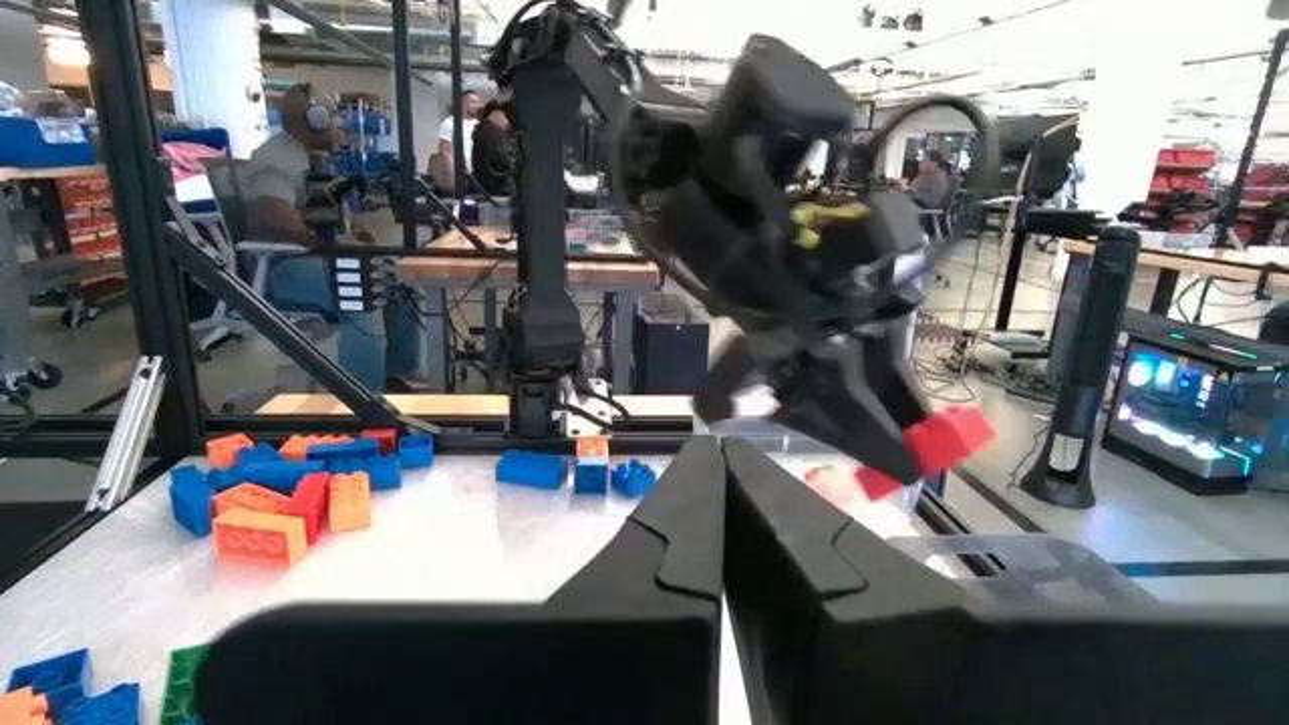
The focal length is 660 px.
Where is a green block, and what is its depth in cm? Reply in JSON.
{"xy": [176, 675], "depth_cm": 35.4}
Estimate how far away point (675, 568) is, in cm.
6.3
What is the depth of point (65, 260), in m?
3.548
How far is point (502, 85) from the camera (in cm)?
61.2
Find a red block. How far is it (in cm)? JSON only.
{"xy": [307, 506], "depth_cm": 53.2}
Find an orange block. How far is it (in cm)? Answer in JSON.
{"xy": [256, 536], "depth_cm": 49.8}
